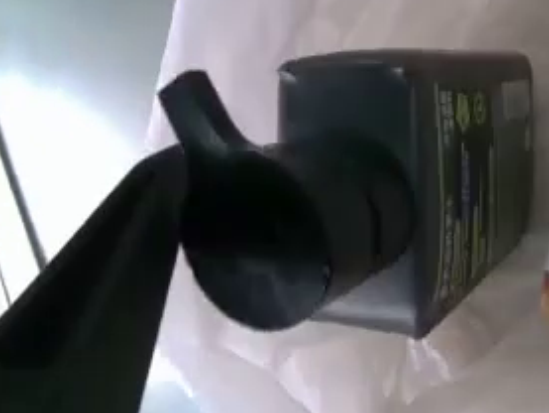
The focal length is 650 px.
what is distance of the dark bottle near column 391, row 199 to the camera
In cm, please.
12.0
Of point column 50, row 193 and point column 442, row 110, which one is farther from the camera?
point column 50, row 193
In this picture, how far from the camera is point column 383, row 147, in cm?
12.6
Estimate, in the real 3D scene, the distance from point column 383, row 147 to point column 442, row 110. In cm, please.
1.5
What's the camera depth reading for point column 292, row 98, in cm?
13.7
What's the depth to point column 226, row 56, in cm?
15.4
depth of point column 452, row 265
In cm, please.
13.7
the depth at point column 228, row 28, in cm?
15.1
